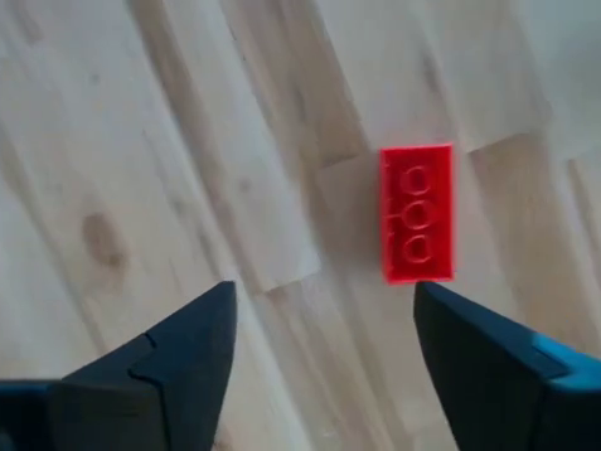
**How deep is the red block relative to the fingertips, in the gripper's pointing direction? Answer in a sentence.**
The red block is 0.09 m ahead.

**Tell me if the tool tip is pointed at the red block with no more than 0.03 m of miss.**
nope

